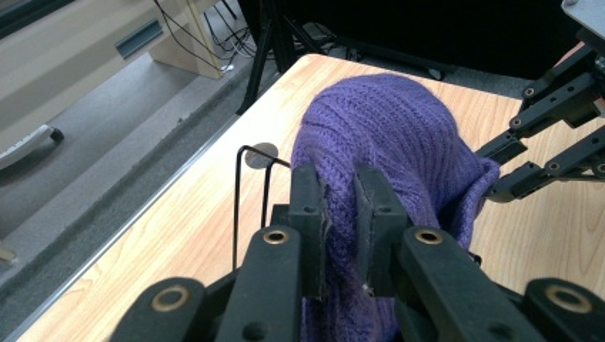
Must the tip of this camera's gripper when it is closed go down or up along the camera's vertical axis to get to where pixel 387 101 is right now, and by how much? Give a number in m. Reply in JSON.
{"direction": "up", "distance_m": 0.036}

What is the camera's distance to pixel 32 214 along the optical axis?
1.25 metres

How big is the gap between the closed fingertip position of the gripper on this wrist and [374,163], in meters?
0.02

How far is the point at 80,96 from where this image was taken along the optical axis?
1147 mm

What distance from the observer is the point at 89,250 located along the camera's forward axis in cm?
111.3

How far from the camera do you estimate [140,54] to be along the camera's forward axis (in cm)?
127.5

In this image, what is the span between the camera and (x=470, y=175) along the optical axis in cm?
18.9

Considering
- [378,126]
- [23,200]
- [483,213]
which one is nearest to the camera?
[378,126]

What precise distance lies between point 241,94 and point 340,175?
4.959 ft

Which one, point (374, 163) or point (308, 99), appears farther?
point (308, 99)

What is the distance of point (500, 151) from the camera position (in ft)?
0.73

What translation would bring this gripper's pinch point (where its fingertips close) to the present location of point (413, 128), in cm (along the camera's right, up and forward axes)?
(3.6, 2.5, 1.4)

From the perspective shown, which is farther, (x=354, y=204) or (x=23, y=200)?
(x=23, y=200)

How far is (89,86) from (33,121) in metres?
0.22

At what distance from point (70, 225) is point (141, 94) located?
2.555 ft

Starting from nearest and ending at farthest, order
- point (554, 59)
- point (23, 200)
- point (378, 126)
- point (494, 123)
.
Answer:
point (378, 126)
point (494, 123)
point (554, 59)
point (23, 200)

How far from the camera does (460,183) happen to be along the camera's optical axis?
181 mm

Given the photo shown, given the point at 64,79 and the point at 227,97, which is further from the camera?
the point at 227,97

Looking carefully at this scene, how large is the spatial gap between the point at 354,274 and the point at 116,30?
1.41 m

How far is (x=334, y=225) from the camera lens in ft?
0.31

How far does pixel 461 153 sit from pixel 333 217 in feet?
0.37

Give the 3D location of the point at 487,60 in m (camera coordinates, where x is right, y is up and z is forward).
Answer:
(0.718, 0.432, 1.197)

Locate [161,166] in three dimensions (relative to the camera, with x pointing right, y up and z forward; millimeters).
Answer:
(-598, 23, 1310)

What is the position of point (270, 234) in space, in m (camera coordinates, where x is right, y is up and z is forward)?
(-0.008, -0.015, 0.073)

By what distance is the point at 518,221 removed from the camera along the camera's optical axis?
0.33 meters

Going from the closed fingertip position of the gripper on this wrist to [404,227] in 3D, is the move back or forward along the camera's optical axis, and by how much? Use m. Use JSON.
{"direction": "back", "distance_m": 0.037}

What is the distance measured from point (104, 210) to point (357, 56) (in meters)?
1.35
